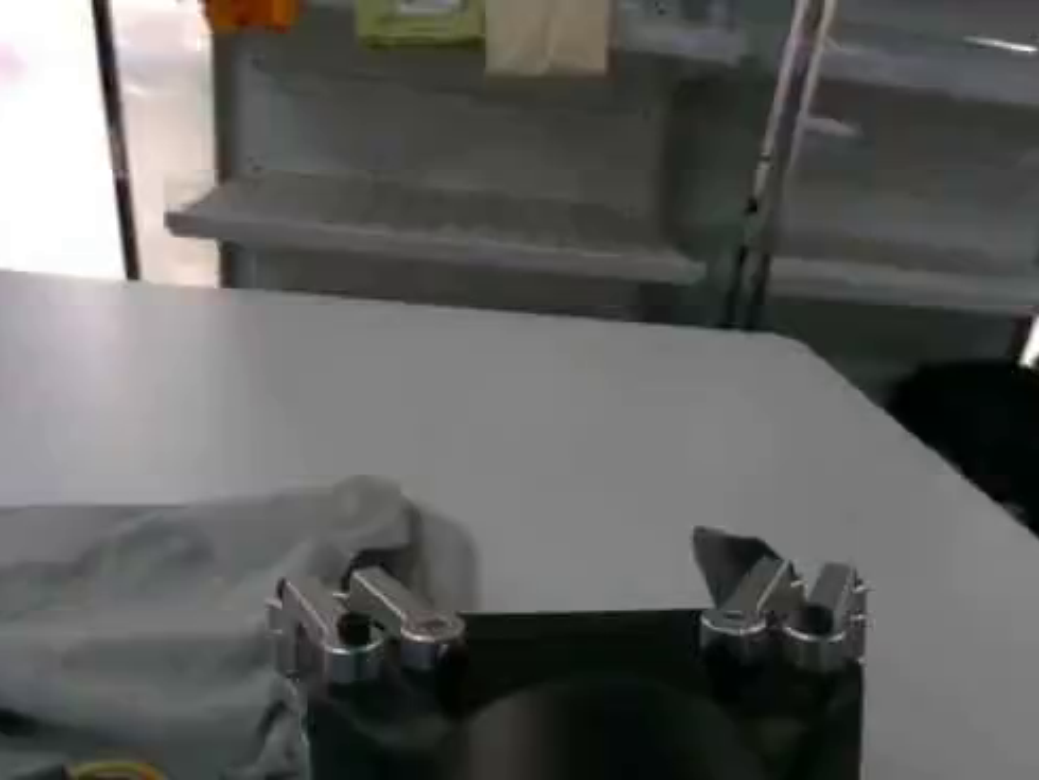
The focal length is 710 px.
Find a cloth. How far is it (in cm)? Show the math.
Position in the image: (548, 37)
Opposite edges: (486, 38), (609, 38)
Span in the image = 609 - 486 = 123 px
Actual span: about 18.8 cm
Depth = focal length * actual span / span in the image = 710 * 18.8 / 123 = 108.5 cm
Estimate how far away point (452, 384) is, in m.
0.513
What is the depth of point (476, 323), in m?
0.641
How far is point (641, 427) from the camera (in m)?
0.490
